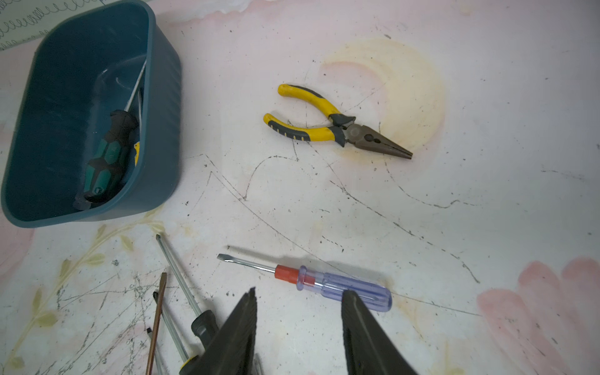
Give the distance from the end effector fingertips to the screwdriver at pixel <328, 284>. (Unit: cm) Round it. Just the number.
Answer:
10
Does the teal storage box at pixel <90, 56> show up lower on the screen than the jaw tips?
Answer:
no
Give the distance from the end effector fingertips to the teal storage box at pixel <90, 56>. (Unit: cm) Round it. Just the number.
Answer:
41
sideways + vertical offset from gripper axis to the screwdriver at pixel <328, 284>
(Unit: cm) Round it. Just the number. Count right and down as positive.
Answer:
(3, 7)
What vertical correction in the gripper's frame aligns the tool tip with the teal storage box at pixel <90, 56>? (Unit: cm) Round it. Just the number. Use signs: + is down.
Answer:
-10
